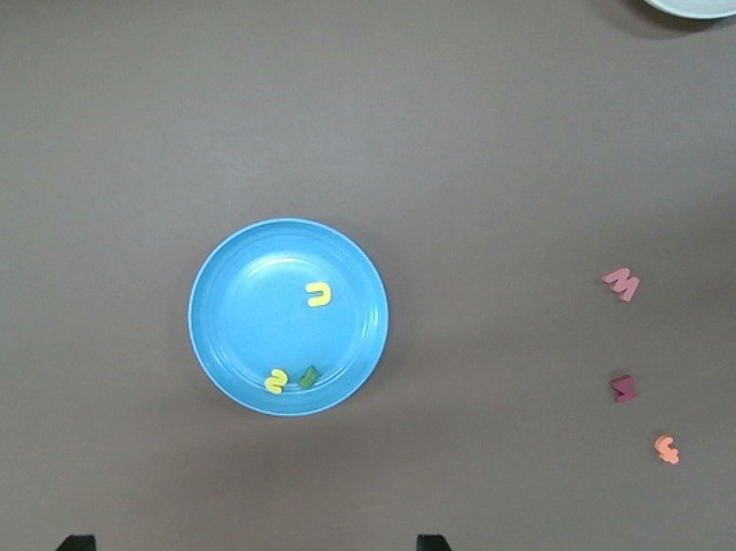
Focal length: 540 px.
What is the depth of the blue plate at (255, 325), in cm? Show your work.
True span ~ 19.6 cm
Edges: (189, 316), (386, 316)
Apparent span = 386 - 189 = 197 px
Distance from the camera = focal length * true span / apparent span = 540 * 19.6 / 197 = 53.7 cm
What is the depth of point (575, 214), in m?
0.543
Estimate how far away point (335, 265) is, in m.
0.545
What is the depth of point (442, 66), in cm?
52.3
